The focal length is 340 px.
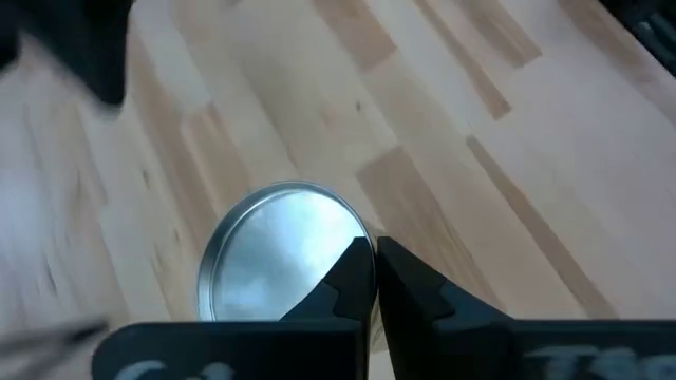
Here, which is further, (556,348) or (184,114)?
(184,114)

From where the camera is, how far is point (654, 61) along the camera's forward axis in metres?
0.242

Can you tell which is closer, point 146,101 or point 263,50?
point 263,50

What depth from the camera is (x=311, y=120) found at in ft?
1.017

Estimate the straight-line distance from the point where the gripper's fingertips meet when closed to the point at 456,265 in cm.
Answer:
17.2

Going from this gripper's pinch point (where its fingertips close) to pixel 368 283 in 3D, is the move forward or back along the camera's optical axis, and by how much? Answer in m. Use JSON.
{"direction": "back", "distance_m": 0.035}

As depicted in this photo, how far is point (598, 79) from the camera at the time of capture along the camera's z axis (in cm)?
25.0

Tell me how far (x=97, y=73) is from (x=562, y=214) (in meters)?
0.305

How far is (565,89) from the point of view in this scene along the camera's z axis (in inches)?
10.06

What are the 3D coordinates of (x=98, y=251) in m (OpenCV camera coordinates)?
(-0.255, 0.061, 0.356)

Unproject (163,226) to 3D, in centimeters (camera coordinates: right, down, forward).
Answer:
(-17.7, 3.2, 33.8)

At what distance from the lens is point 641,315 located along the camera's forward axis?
8.82 inches

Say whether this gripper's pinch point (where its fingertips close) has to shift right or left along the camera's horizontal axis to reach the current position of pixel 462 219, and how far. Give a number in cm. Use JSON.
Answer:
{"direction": "right", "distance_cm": 8.3}

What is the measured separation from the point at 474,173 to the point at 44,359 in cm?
46.4

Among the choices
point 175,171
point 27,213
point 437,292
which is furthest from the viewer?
point 27,213

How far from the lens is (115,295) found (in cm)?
34.2

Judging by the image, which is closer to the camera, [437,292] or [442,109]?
[437,292]

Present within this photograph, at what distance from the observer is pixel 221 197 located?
0.324 m

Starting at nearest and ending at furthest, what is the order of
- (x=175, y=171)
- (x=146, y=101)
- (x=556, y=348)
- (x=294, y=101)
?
(x=556, y=348), (x=294, y=101), (x=175, y=171), (x=146, y=101)

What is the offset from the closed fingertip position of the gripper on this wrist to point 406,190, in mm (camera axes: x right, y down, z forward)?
(42, -22, 168)

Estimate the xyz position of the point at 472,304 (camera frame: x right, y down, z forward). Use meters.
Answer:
(0.025, 0.021, 0.064)

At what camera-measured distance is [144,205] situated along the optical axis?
0.348 metres

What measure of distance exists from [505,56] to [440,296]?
26.6cm

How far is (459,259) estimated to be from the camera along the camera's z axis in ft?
0.851

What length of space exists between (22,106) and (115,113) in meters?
0.151

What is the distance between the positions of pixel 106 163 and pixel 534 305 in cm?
43.0

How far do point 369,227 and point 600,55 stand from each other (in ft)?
0.711
